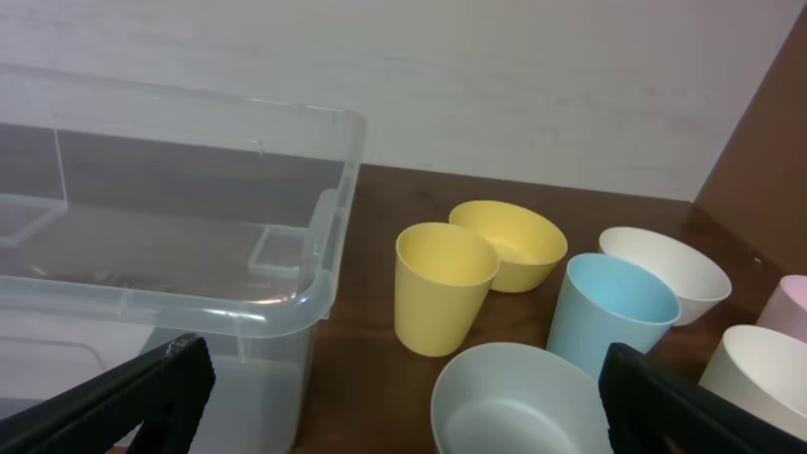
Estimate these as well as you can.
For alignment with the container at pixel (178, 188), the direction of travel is left.
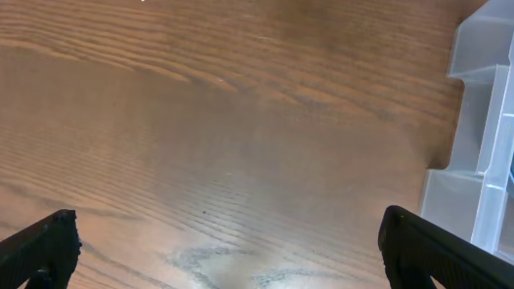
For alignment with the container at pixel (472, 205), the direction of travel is right.
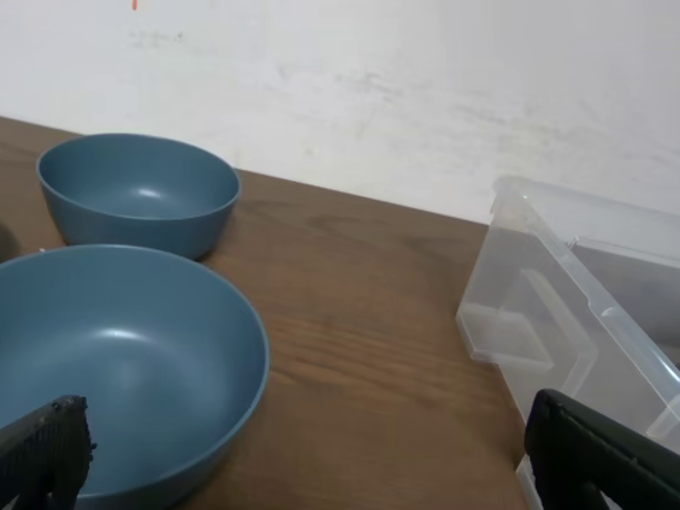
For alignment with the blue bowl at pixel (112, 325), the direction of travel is left.
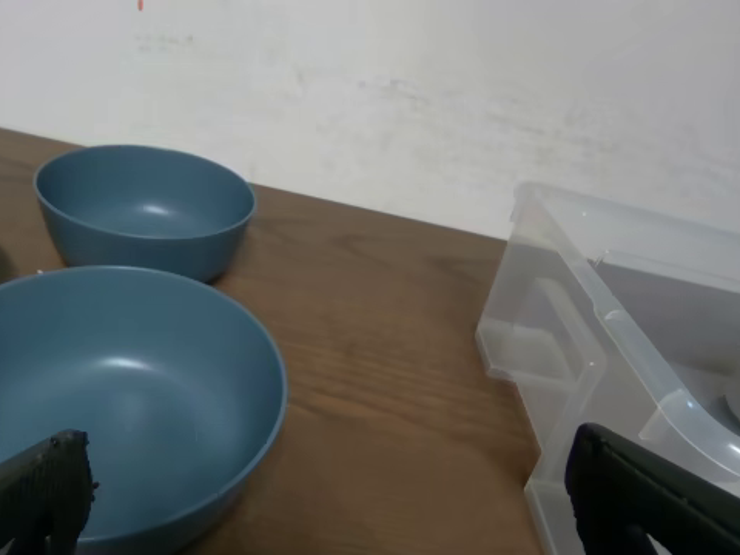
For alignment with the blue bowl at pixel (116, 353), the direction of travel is left.
